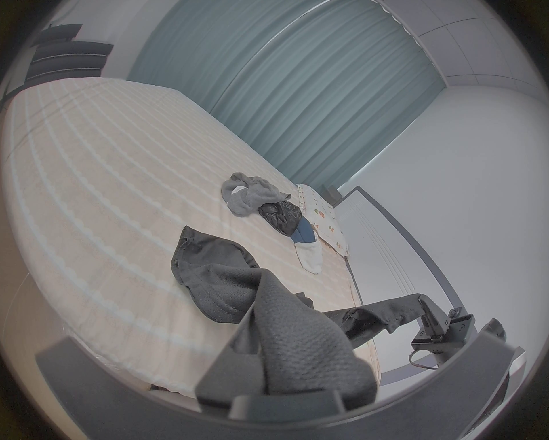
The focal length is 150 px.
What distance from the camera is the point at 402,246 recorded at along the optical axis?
0.677 metres

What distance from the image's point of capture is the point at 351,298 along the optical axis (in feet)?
2.234

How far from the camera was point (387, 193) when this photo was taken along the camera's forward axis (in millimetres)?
1021

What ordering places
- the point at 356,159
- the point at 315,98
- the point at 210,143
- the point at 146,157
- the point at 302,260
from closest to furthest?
the point at 146,157 → the point at 302,260 → the point at 210,143 → the point at 315,98 → the point at 356,159

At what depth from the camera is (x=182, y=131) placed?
0.574 metres

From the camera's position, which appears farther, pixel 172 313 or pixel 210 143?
pixel 210 143

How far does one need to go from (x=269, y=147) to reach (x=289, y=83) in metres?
0.702

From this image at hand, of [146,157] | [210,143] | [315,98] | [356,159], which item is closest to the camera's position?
[146,157]

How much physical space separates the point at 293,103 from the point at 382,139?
1.077 metres

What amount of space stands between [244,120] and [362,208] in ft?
4.778

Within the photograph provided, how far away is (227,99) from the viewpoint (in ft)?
4.178

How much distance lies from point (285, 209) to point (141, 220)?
48.1cm

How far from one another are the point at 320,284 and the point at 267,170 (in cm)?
86.7

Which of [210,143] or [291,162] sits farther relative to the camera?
[291,162]

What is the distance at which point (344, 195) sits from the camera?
1.518 metres

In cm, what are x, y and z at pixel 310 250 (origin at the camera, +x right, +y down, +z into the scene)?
(13.9, 11.9, 57.0)

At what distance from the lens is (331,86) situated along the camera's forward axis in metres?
1.127

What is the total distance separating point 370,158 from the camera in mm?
1475

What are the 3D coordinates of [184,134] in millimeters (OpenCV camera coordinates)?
(-421, -397, 570)

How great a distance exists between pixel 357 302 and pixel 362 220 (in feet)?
2.055

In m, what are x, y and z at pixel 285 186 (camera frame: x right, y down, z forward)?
(0.081, -0.254, 1.128)

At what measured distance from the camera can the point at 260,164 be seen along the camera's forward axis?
1.067 metres

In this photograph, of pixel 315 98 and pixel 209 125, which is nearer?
pixel 209 125
